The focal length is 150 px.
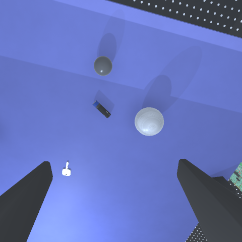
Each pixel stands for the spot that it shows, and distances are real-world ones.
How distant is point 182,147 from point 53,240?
60.8 centimetres

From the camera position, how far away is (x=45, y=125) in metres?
0.380

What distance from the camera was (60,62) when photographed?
12.76 inches

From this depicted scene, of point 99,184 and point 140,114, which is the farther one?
point 99,184

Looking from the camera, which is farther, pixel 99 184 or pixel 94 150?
pixel 99 184

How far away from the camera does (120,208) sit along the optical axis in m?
0.514

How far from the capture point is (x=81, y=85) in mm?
346

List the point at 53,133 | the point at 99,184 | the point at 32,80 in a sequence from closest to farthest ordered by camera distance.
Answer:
the point at 32,80 < the point at 53,133 < the point at 99,184

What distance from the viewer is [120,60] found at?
0.330 meters

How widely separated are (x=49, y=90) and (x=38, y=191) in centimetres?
31.1

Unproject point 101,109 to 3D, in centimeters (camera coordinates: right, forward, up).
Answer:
(-4.8, 35.7, 2.8)

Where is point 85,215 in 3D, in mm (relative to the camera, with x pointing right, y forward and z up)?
(-125, 520, -336)

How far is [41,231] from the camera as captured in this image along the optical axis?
1.791 feet

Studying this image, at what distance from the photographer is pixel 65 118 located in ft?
1.234

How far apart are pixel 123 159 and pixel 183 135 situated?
0.180m

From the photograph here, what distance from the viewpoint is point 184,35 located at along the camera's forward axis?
1.047 feet

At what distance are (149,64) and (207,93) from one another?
160 mm
